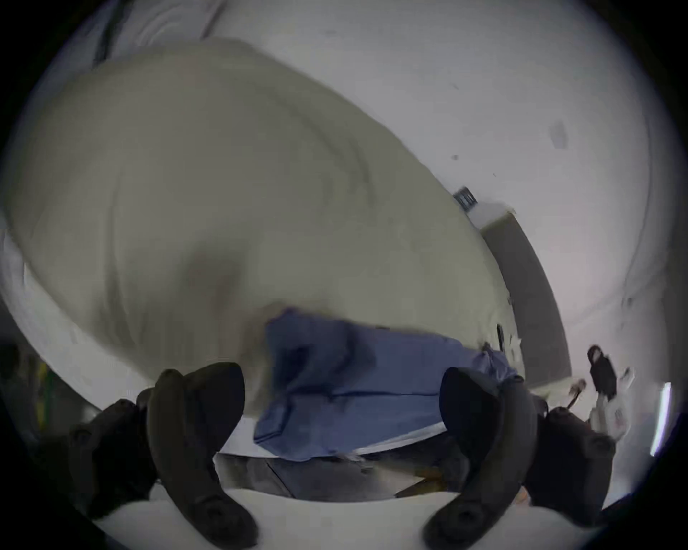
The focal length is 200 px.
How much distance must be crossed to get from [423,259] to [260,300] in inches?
12.39

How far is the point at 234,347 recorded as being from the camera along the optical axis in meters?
0.135

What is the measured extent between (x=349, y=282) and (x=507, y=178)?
1.508 metres

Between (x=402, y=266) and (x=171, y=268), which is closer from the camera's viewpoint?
(x=171, y=268)

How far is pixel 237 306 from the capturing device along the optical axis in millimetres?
146

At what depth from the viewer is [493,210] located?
3.992 feet

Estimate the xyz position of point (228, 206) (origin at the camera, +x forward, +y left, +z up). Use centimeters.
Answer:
(17.0, 11.3, 6.8)

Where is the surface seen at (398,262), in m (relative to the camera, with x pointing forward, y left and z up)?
(0.311, -0.084, 0.021)

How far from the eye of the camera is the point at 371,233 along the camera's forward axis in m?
0.295

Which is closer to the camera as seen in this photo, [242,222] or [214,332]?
[214,332]

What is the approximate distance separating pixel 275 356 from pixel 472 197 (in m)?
1.535

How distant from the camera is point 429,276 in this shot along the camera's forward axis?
365 millimetres

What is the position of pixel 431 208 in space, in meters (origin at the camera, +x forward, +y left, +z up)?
(0.586, -0.278, 0.213)

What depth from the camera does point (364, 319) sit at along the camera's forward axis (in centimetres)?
22.1

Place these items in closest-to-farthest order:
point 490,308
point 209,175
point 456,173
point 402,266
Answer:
point 209,175, point 402,266, point 490,308, point 456,173

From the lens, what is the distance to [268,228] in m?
0.190

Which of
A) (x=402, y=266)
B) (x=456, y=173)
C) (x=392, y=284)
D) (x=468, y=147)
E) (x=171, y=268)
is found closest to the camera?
(x=171, y=268)

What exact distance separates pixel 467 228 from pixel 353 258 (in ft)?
3.059

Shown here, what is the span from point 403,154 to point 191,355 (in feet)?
3.026

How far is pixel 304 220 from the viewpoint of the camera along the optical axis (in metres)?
0.223

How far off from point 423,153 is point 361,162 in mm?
898

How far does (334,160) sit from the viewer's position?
0.321m

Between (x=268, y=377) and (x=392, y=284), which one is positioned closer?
(x=268, y=377)
